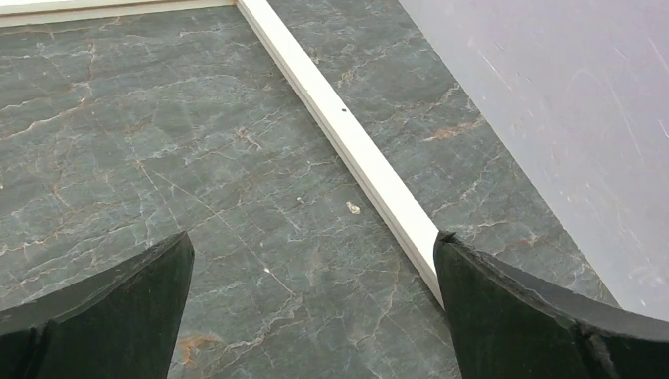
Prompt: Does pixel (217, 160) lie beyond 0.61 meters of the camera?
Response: no

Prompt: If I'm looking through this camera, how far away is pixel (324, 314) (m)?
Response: 0.23

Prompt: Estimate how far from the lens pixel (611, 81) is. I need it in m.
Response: 0.30

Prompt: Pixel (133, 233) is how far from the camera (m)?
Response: 0.23

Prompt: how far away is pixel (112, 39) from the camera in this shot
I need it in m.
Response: 0.32

